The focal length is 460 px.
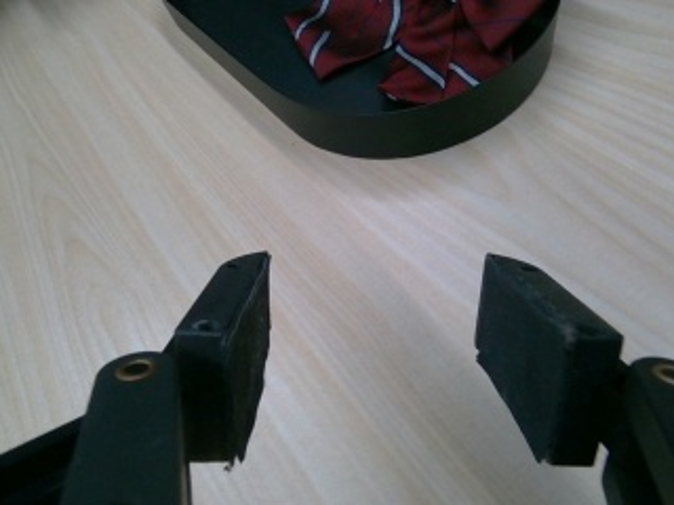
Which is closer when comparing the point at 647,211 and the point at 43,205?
the point at 647,211

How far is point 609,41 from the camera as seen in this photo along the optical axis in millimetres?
221

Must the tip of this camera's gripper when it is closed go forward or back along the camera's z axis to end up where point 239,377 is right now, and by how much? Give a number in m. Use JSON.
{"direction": "back", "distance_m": 0.037}

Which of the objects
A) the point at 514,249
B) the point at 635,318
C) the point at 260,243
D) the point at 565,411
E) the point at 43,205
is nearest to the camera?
the point at 565,411

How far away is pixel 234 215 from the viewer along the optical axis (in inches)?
8.77

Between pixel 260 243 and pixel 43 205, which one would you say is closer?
pixel 260 243

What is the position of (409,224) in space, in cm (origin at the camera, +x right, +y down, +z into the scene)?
(3.1, -1.2, 19.8)

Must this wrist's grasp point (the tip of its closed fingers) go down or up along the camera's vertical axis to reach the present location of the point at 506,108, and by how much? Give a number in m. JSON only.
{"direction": "up", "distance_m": 0.071}

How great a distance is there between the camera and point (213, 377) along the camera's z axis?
7.0 centimetres

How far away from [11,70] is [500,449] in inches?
16.43

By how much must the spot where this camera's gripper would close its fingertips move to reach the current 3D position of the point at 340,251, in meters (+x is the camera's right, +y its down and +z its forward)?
(-0.006, -0.007, 0.087)

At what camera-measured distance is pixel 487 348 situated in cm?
9.6

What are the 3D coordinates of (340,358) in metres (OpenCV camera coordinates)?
(0.001, 0.041, 0.176)

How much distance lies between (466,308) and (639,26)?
0.169 metres

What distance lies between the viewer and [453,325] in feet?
0.564

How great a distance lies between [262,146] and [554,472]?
0.631 feet

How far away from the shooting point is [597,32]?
0.225m

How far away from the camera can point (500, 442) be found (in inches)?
5.88

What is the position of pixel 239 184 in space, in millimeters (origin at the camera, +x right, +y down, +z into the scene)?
(-50, -35, 232)

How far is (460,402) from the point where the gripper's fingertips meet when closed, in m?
0.073

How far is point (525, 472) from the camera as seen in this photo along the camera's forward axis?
0.144 m

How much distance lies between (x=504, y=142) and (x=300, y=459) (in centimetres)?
15.8

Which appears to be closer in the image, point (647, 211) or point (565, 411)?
point (565, 411)

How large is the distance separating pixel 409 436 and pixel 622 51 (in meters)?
0.201

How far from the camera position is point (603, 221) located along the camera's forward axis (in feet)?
0.583

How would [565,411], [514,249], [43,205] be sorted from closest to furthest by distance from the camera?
1. [565,411]
2. [514,249]
3. [43,205]

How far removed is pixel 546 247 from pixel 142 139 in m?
0.226
